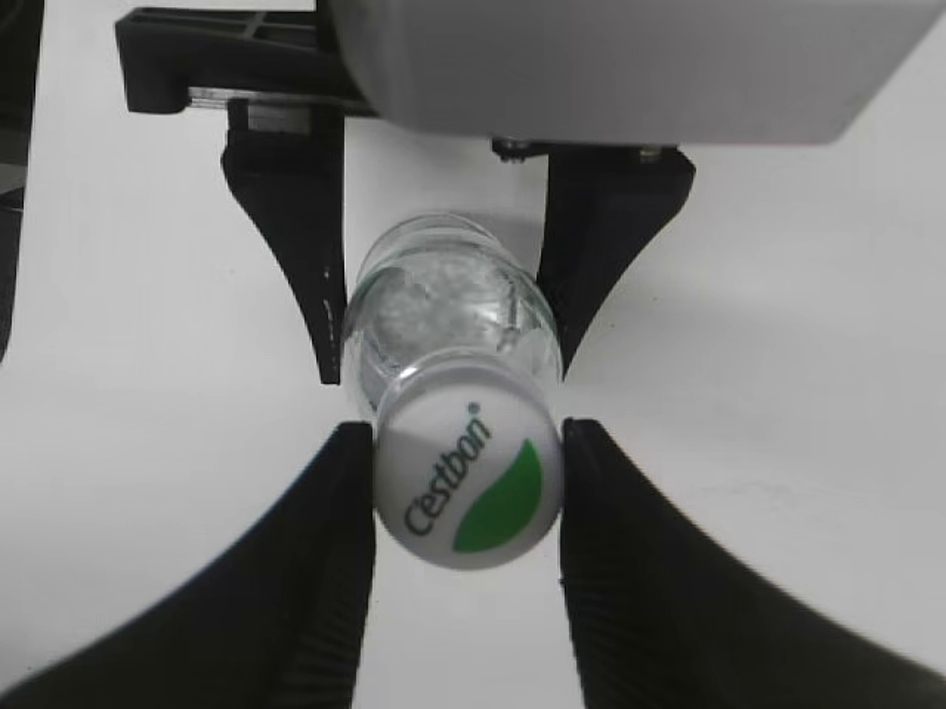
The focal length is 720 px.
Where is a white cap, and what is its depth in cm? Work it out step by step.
Pixel: (467, 449)
Endpoints: (468, 355), (468, 567)
Apparent size = 567 − 355 = 212 px
Actual size ≈ 3.4 cm
Depth = focal length × actual size / apparent size = 720 × 3.4 / 212 = 11.5 cm
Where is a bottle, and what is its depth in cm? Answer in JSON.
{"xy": [451, 358], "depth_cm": 12.0}
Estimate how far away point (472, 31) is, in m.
0.076
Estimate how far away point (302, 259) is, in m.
0.166
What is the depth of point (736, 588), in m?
0.073
